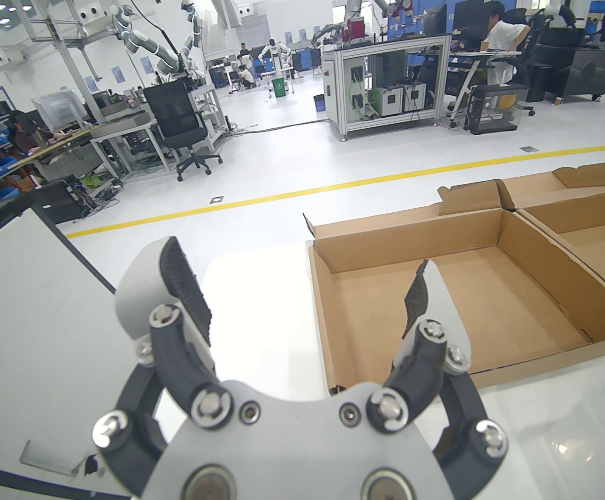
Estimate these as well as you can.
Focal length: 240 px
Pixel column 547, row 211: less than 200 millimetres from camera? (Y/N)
N.
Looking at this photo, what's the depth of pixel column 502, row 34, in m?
Depth: 2.171 metres.
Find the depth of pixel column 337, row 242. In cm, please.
Its depth is about 38.7 centimetres.
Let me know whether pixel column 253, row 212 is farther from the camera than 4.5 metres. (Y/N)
N.
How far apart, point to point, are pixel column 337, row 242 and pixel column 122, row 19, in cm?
It comes to 392.9 centimetres.
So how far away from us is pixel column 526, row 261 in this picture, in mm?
Somewhere near 337 millimetres.
